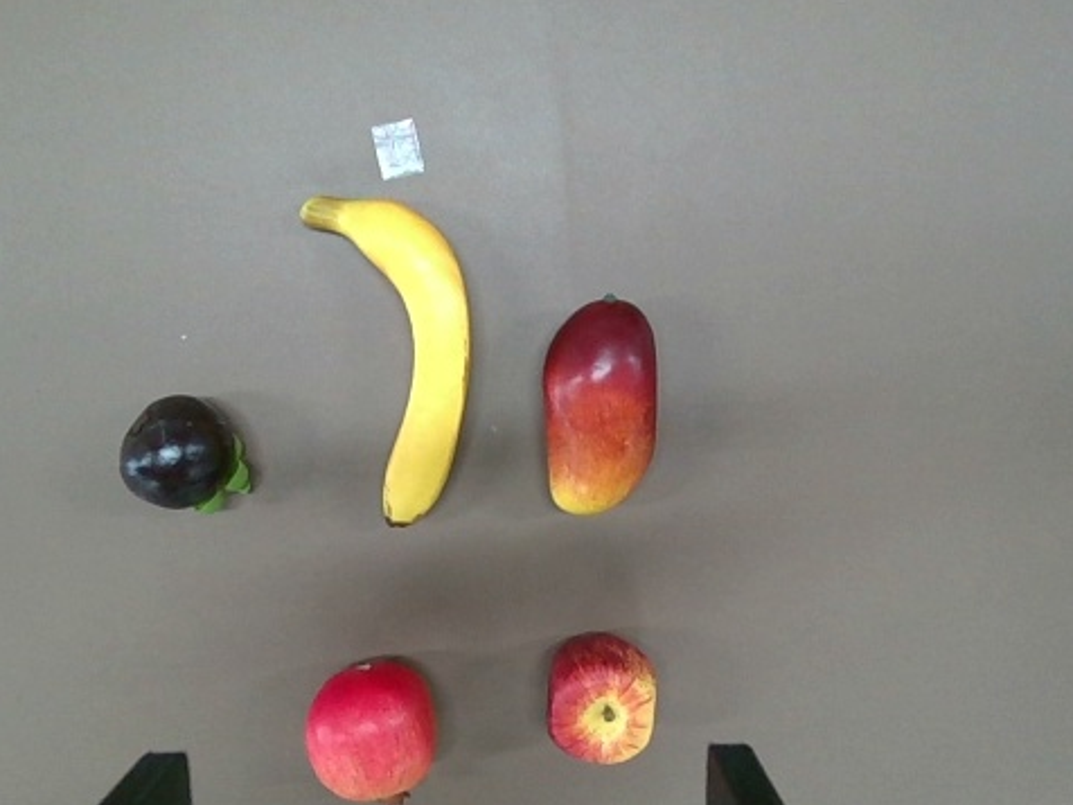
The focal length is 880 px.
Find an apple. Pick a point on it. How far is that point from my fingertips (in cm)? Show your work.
Where the fingertips would meet: at (454, 768), depth: about 16.4 cm
Apple: at (600, 682), depth: about 49.2 cm
Forward = object depth - fingertip depth = 49.2 - 16.4 = 32.8 cm
Right of the fingertips: about 6.2 cm
Down from the fingertips: about 7.5 cm
Straight-line distance = sqrt(forward^2 + right^2 + down^2) = sqrt(32.8^2 + 6.2^2 + 7.5^2) = 34.2 cm
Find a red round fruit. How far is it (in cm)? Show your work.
Pixel: (370, 720)
Edge pixels: (365, 802), (376, 662)
Size in the image = sqrt((376 - 365)^2 + (802 - 662)^2) = 140 px
Physical size: about 7.7 cm
Distance = focal length * physical size / size in the image = 880 * 7.7 / 140 = 48.4 cm
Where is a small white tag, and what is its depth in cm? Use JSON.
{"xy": [395, 140], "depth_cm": 48.8}
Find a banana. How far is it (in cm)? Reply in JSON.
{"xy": [404, 246], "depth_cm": 47.1}
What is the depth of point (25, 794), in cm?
55.5
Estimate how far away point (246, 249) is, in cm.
49.6
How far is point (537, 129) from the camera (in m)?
0.490
